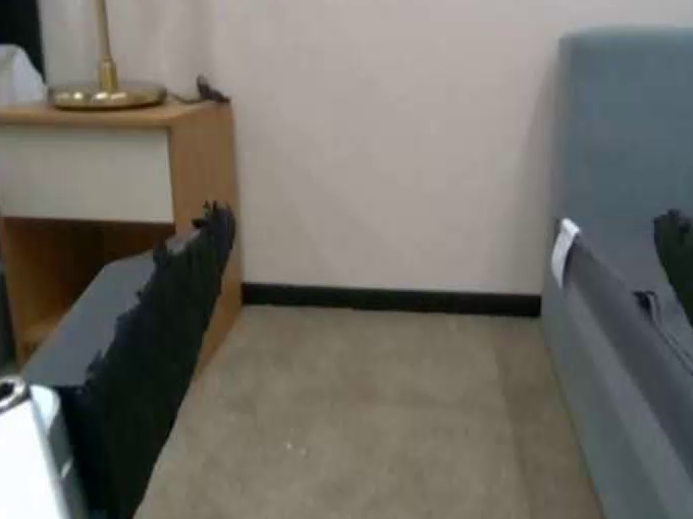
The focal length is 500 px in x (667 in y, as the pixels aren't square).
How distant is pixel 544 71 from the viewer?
45.98 inches

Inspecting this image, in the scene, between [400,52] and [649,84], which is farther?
[400,52]

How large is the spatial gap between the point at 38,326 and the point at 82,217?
0.257 meters

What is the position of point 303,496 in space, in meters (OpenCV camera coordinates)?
(-0.070, 0.298, 0.861)

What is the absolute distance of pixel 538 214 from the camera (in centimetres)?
125.3

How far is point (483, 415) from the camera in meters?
1.007

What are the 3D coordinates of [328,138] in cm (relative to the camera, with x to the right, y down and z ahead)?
(-4.3, -23.8, 130.0)

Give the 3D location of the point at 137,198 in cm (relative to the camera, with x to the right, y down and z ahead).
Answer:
(-42.0, -9.4, 105.0)

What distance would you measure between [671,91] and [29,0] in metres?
1.543

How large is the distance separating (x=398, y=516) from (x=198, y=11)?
102.7cm

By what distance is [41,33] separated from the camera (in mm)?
1350

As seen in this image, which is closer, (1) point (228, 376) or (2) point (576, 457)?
(2) point (576, 457)

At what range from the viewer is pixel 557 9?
112.9cm

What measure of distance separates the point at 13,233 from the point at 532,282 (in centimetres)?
122.2

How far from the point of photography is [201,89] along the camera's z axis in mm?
1290

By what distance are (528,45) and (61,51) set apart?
1199 millimetres

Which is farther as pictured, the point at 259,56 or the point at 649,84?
the point at 259,56

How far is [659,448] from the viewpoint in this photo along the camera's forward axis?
1.753 ft

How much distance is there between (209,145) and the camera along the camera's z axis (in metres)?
1.180

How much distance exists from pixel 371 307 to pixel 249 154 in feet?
1.492

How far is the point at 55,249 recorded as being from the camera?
124.7 cm
